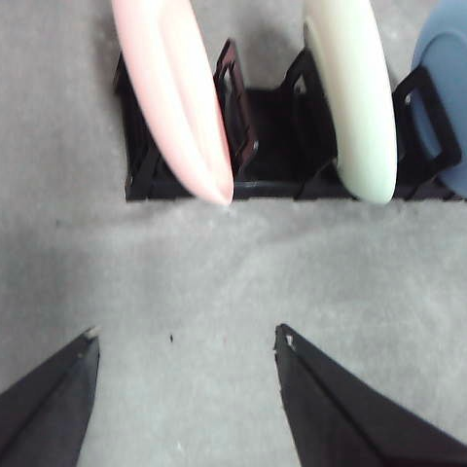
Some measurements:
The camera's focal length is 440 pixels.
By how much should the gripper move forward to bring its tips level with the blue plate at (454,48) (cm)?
30.7 centimetres
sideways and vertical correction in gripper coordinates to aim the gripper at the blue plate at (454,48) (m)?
right 0.228 metres and up 0.088 metres
